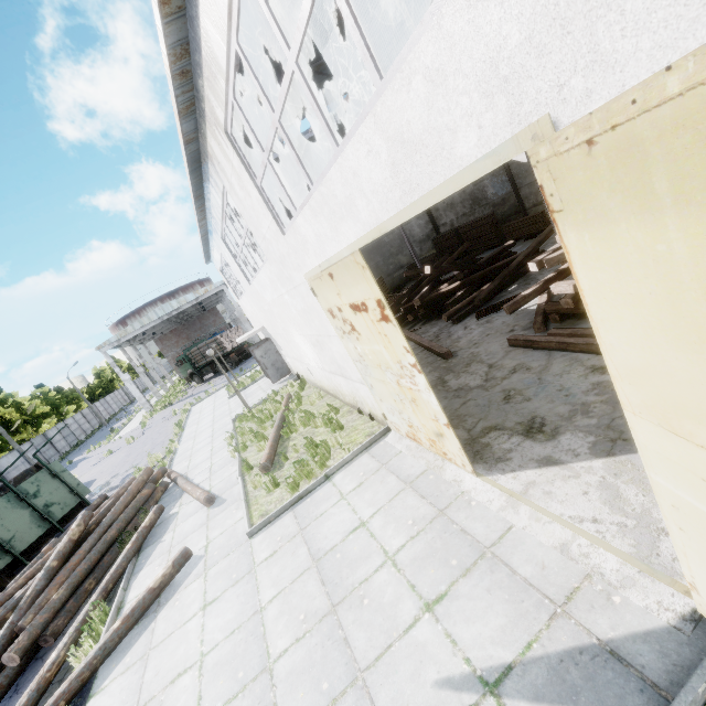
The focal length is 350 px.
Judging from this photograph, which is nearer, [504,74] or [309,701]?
[504,74]

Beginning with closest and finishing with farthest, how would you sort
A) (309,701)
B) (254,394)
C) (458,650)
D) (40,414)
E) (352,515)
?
(458,650) < (309,701) < (352,515) < (254,394) < (40,414)

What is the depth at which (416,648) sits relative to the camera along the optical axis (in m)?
3.84

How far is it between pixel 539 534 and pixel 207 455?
41.8 ft

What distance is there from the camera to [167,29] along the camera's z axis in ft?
16.6

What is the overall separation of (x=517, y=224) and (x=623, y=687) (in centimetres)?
2073

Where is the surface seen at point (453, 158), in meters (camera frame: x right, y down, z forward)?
(0.73, -1.42, 2.57)

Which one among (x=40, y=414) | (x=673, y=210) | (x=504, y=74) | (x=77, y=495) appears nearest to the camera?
(x=673, y=210)

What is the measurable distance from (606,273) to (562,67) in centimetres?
104

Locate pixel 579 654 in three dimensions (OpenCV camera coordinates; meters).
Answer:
(2.00, 2.66, 3.12)

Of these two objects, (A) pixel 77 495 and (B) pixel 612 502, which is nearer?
(B) pixel 612 502

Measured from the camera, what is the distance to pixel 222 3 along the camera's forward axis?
407 centimetres

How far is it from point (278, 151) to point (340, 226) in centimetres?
1016

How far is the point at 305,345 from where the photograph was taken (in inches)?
459

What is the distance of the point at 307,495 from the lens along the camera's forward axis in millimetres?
7660

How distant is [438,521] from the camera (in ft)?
17.2

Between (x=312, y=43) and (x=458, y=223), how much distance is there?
66.1ft

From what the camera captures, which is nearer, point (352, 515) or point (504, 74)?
point (504, 74)

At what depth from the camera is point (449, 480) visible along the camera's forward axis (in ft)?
19.2

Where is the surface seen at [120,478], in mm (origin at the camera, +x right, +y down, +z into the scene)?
(-11841, 6384, 18000)

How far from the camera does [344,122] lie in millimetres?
14516

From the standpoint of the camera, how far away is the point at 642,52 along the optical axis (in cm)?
148

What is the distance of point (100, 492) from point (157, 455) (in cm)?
349
